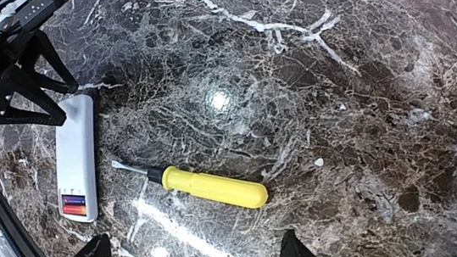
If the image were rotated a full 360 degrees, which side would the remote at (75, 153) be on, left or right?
left
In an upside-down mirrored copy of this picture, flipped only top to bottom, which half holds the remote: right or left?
left
